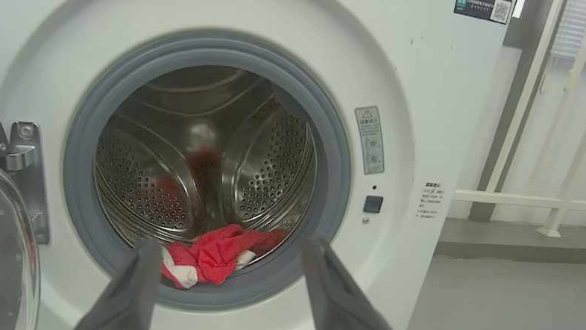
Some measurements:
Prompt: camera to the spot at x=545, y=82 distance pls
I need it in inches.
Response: ~57.2 inches

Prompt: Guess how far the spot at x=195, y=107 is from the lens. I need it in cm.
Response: ~68.9 centimetres

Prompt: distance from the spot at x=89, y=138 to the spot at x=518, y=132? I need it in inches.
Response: ~62.9 inches

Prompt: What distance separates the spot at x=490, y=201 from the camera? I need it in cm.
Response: ~164.4 centimetres

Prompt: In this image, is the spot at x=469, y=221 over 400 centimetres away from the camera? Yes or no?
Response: no

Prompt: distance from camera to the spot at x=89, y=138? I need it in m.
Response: ~0.350 metres

